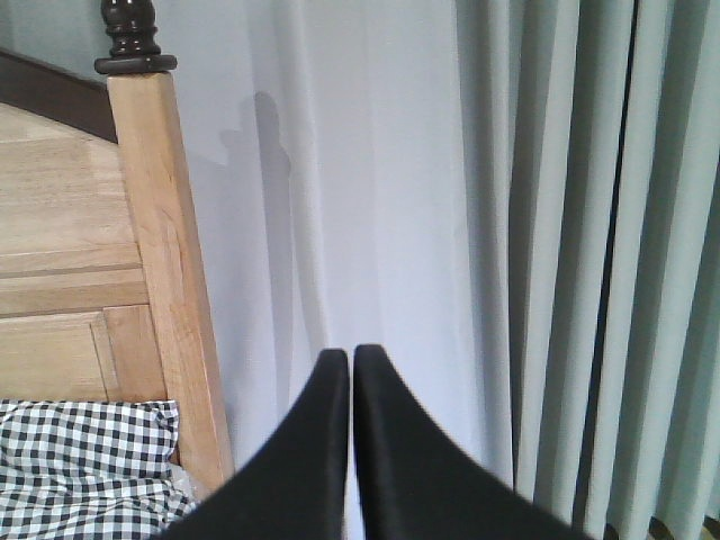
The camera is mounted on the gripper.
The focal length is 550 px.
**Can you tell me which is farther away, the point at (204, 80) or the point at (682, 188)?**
the point at (682, 188)

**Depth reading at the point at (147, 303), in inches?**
about 29.2 inches

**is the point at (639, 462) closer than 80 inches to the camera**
yes

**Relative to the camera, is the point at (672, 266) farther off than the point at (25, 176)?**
yes

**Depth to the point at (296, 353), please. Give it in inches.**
about 34.5 inches

